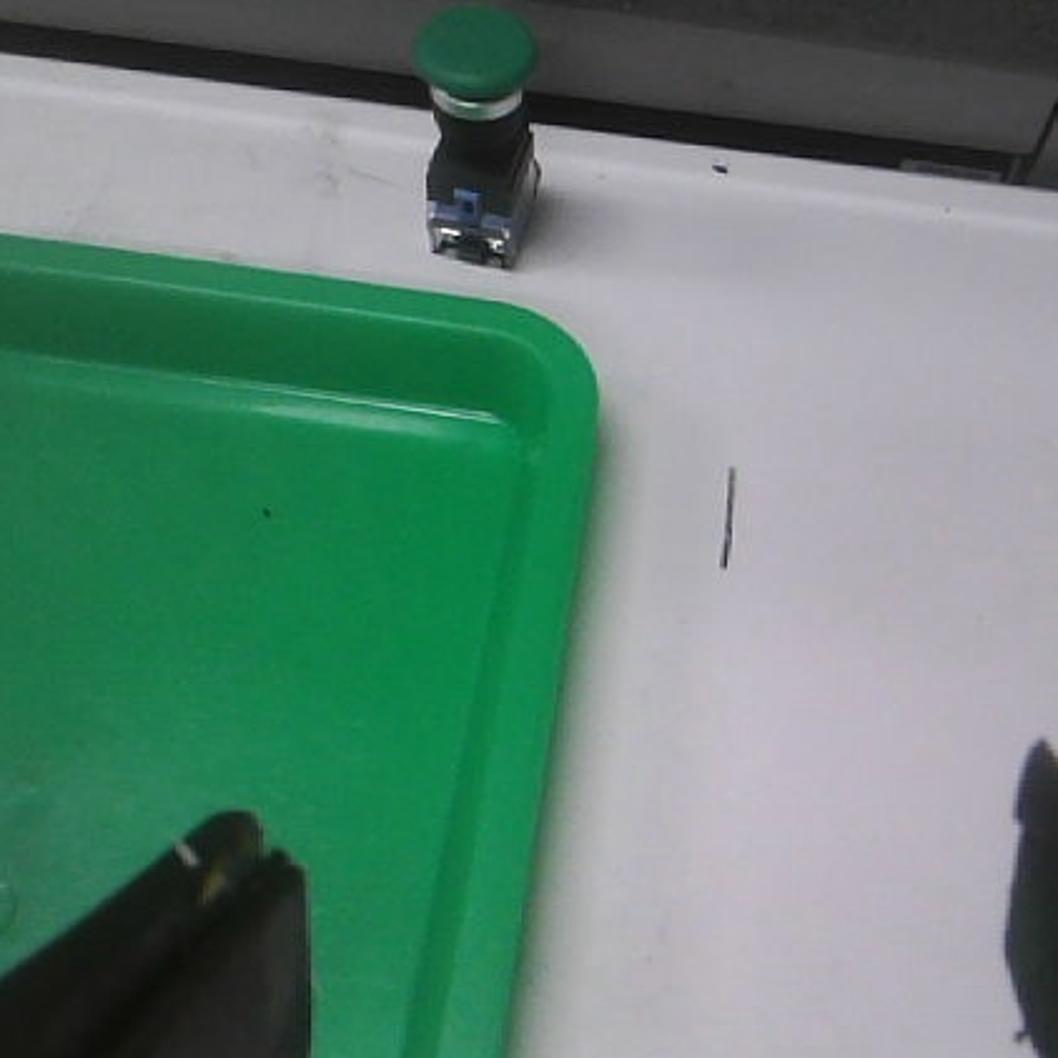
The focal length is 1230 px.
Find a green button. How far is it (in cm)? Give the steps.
Position in the image: (472, 51)
Opposite edges: (414, 52), (535, 52)
Apparent size = 535 - 414 = 121 px
Real size ≈ 3.6 cm
Depth = focal length × real size / apparent size = 1230 × 3.6 / 121 = 36.6 cm
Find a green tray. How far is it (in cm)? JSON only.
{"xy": [199, 535], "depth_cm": 36.3}
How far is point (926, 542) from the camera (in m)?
0.386
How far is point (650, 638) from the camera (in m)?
0.359
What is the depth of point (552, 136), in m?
0.473
